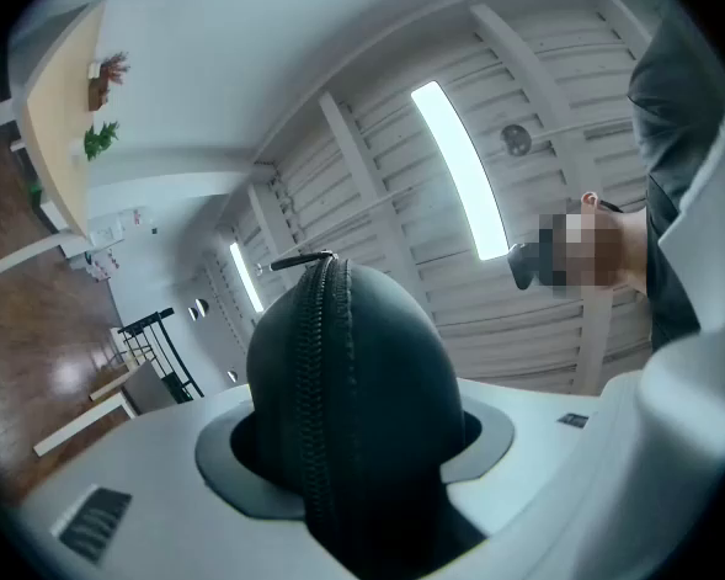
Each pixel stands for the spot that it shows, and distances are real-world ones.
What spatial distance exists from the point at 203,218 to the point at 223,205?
1.748 feet

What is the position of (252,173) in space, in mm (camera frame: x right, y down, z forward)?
(-1445, -1529, 1942)

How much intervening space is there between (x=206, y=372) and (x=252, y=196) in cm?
734.6

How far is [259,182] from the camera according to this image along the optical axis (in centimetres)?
220.4

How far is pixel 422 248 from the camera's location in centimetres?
175.0

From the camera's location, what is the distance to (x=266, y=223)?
2.253 m

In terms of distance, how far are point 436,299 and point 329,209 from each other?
1.626 metres

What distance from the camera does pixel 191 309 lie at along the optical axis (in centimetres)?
515.0

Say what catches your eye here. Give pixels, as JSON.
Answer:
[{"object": "case", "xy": [350, 387]}]

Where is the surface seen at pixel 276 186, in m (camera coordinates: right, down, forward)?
(-1.289, -1.538, 2.364)

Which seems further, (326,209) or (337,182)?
(326,209)

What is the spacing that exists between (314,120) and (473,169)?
6.333ft

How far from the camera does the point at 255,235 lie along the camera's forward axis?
3085mm

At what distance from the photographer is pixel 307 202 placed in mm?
2231

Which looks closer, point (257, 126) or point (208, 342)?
point (257, 126)

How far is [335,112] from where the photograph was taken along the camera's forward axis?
1.292m

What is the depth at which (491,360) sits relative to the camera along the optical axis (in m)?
1.815
